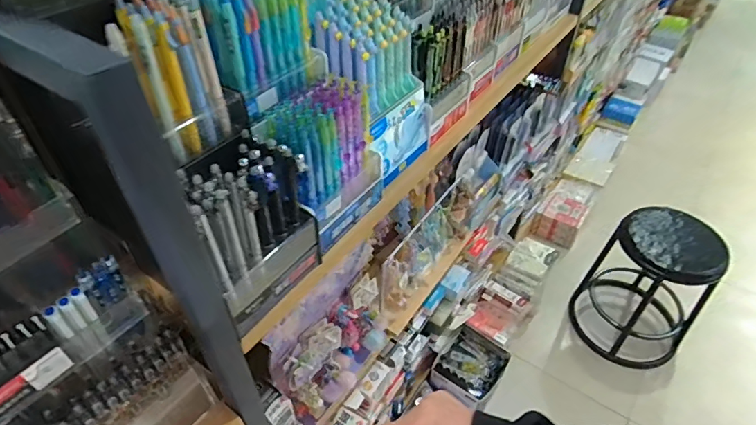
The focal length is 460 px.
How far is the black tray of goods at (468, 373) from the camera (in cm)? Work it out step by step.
Edge pixels: (490, 339), (457, 399)
Actual size: about 20.8 cm
Apparent size = sqrt((490 - 457)^2 + (399 - 339)^2) = 68 px
Depth = focal length * actual size / apparent size = 460 * 20.8 / 68 = 140.7 cm
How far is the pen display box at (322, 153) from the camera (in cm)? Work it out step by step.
Edge pixels: (287, 99), (357, 222)
Actual size: about 17.4 cm
Apparent size = sqrt((357 - 287)^2 + (222 - 99)^2) = 142 px
Depth = focal length * actual size / apparent size = 460 * 17.4 / 142 = 56.4 cm
